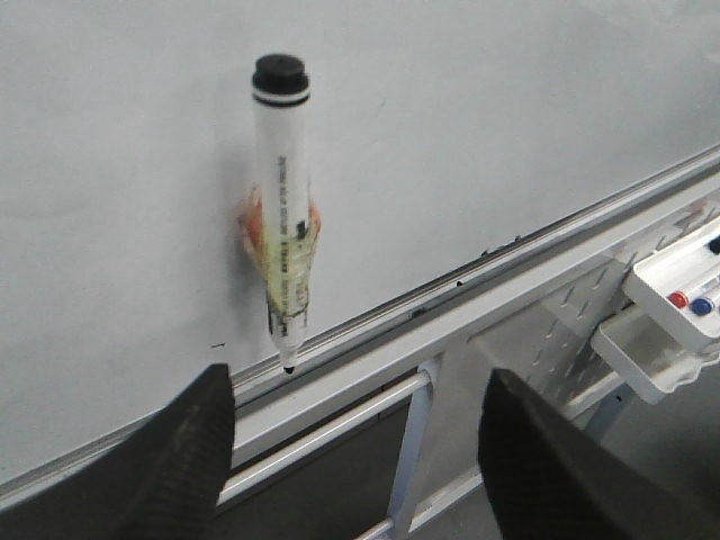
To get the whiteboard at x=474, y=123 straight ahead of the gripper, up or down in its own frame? up
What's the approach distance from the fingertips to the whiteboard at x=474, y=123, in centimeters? 14.0 cm
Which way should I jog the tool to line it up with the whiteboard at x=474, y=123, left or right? right
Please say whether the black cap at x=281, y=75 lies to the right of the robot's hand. nope
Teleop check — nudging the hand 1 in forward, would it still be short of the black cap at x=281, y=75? yep
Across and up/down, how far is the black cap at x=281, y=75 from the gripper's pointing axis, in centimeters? left by 1.9 cm, up by 6.3 cm
